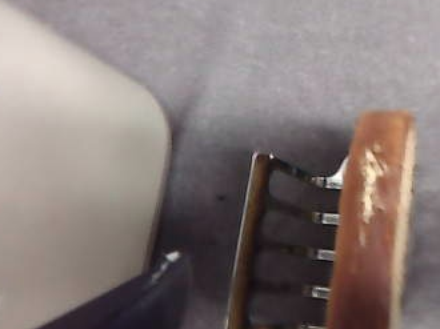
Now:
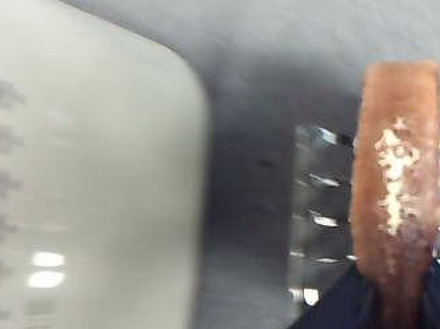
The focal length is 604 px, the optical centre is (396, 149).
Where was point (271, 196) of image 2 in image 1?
[224, 229]
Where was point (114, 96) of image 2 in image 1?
[84, 106]
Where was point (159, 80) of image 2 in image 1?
[129, 104]
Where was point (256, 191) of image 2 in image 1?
[211, 224]
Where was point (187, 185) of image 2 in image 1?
[143, 208]
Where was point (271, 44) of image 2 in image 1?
[239, 89]
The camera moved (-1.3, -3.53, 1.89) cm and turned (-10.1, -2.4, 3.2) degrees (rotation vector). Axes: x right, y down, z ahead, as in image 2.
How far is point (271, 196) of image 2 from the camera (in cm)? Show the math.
Same point in image 1: (224, 229)
Lens distortion: small
Without the rotation = (224, 229) rotated by (10.1, 2.4, -3.2) degrees = (254, 130)
Shift in y = 130 - 196 = -66 px
Pixels from centre = 130 - 149 = -19 px
Depth = (focal length * move down - pixels from centre * move ahead) / shift = (604 * (-3.53) - (-19) * 1.89) / (-66) = (-2132.12 - (-35.91)) / (-66) = -2096.21 / (-66) = 31.8 cm
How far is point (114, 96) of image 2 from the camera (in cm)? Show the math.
Same point in image 1: (84, 106)
Lens distortion: small
Without the rotation = (84, 106) rotated by (10.1, 2.4, -3.2) degrees = (103, 16)
Shift in y = 16 - 96 = -80 px
Pixels from centre = 16 - 149 = -133 px
Depth = (focal length * move down - pixels from centre * move ahead) / shift = (604 * (-3.53) - (-133) * 1.89) / (-80) = (-2132.12 - (-251.37)) / (-80) = -1880.75 / (-80) = 23.5 cm
